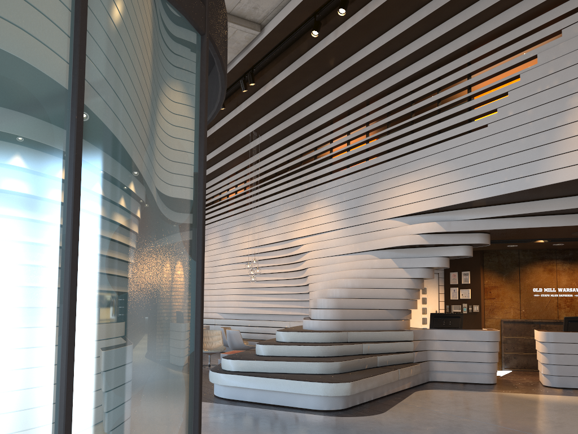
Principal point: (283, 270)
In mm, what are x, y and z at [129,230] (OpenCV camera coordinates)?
(-490, -129, 1586)

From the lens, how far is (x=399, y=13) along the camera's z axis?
7612 mm

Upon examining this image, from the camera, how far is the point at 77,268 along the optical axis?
4.58 feet

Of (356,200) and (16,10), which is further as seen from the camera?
(356,200)

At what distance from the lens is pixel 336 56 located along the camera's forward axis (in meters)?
8.91

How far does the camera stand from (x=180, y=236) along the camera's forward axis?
6.00 ft

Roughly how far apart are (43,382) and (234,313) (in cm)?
1305

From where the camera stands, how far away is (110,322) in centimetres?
151

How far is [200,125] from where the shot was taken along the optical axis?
1.99 metres

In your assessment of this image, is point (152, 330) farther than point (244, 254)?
No

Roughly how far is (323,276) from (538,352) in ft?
13.7

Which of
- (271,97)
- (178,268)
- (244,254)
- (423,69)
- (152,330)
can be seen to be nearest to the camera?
(152,330)

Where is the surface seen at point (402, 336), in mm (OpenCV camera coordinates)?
(1987, 1090, 8273)

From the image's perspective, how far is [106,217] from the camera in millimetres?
1511

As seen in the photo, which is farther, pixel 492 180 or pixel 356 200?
pixel 356 200

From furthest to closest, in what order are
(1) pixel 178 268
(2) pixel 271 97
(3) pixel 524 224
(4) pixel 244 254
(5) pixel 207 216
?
(5) pixel 207 216
(4) pixel 244 254
(2) pixel 271 97
(3) pixel 524 224
(1) pixel 178 268

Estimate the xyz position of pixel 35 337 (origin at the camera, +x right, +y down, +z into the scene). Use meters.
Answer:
(-0.66, 0.18, 1.32)

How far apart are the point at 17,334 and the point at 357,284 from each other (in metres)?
7.71

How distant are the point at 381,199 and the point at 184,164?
761 cm

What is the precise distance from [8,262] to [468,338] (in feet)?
27.3

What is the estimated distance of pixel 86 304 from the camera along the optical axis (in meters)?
1.44

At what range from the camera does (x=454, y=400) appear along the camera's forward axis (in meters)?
6.94

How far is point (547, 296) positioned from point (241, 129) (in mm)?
8077
